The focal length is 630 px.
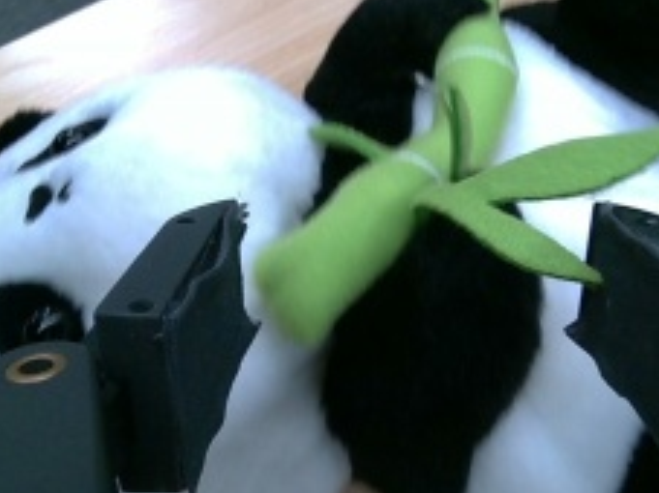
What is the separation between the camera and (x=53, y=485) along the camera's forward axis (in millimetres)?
53

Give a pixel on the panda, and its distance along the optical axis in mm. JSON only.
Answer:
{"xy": [172, 152], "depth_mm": 136}

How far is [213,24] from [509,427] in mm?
243

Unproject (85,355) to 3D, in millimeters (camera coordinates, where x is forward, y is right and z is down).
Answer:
(70, -27, 12)

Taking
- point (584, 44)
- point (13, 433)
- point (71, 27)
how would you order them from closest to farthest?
point (13, 433)
point (584, 44)
point (71, 27)

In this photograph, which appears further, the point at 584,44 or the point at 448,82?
the point at 584,44

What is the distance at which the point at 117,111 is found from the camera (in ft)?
0.49

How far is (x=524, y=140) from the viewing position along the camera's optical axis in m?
0.14

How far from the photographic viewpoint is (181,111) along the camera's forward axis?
5.62 inches

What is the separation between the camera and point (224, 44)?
0.30m

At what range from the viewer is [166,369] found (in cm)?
7.1

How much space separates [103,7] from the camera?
30.6cm

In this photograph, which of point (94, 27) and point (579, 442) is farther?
point (94, 27)

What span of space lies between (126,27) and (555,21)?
0.21 metres

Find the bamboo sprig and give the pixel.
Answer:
(375,216)

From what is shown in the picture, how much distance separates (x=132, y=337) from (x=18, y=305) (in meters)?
0.08

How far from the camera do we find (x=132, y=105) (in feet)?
0.49

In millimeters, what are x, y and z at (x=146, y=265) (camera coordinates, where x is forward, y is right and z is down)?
(81, -23, 2)

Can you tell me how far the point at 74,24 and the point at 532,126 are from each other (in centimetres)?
23.9
